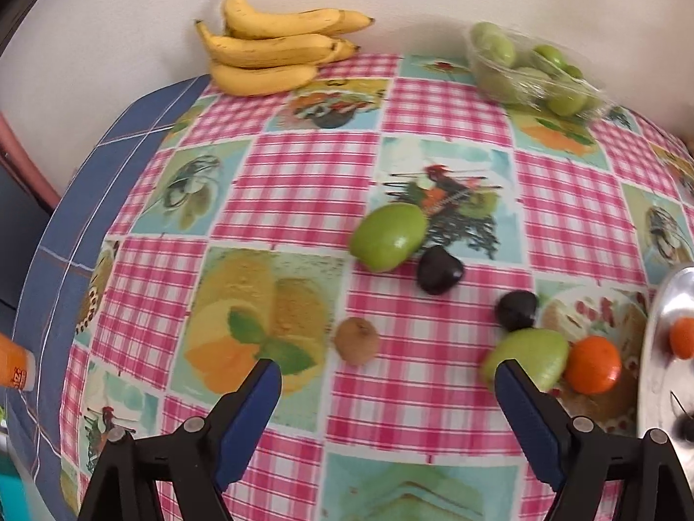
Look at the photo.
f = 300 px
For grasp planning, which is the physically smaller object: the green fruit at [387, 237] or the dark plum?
The dark plum
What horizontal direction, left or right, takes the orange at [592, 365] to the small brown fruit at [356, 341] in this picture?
Left
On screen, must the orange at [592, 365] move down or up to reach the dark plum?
Up
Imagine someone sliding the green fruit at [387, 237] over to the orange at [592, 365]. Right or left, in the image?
Right
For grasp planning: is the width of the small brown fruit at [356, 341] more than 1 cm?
Yes
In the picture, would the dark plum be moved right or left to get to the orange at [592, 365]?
Right
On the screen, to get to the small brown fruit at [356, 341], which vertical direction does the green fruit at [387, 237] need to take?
Down
